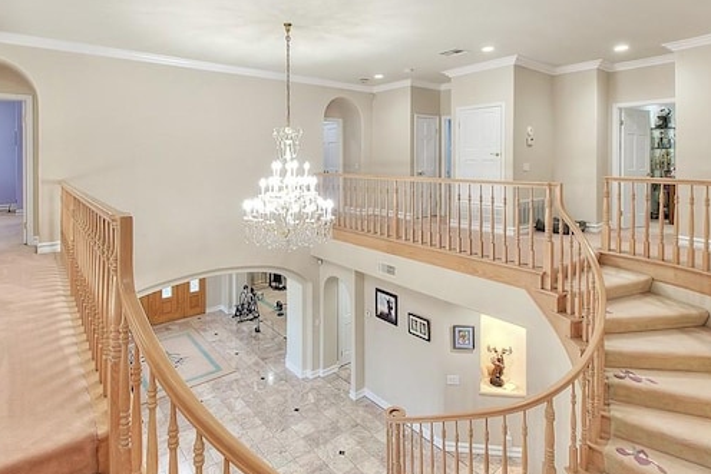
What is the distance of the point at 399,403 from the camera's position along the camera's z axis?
7.87 m

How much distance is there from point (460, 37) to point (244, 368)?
7.54 metres

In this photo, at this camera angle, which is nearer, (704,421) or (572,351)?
(704,421)

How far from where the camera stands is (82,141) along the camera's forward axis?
5.38 meters

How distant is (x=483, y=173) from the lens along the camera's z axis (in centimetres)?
733

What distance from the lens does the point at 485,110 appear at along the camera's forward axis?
708 cm

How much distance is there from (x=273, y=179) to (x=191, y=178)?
8.24ft

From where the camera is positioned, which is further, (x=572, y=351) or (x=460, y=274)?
(x=460, y=274)

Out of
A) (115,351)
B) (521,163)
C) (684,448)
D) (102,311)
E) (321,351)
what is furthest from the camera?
(321,351)

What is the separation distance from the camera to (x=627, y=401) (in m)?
3.69

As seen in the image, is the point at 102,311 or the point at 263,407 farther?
the point at 263,407

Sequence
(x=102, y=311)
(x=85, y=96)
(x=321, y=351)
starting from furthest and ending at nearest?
(x=321, y=351) → (x=85, y=96) → (x=102, y=311)

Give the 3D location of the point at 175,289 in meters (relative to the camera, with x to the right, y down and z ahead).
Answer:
(-5.08, 1.48, 11.82)

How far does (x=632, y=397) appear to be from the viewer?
3668 mm

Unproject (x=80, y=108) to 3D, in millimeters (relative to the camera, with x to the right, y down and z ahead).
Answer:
(-3635, -1707, 5337)

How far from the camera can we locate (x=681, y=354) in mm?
3938

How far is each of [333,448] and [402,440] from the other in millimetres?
2410

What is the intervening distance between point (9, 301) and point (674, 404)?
17.2ft

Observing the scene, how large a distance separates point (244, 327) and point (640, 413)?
9.61 m

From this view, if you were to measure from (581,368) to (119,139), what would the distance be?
5.93 m

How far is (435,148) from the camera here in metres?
8.94

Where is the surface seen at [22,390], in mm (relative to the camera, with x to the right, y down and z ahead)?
(-1643, 755, 2025)

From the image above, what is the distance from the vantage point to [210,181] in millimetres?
6742
